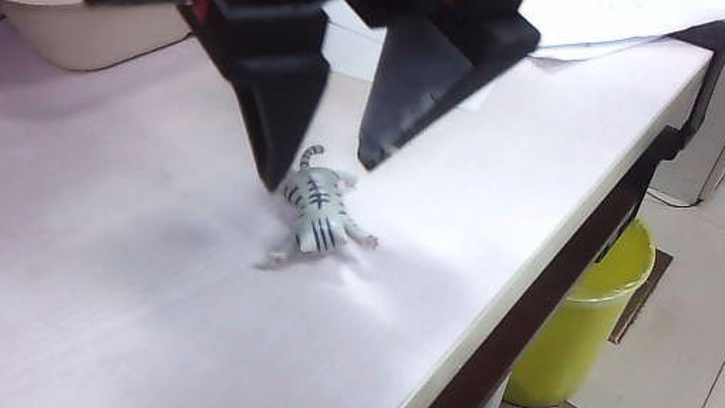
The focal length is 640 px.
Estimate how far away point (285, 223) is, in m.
0.27
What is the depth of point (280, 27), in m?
0.16
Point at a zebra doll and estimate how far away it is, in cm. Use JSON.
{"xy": [317, 211], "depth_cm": 25.7}
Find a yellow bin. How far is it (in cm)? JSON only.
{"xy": [594, 314], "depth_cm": 85.8}
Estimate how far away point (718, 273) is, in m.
1.27
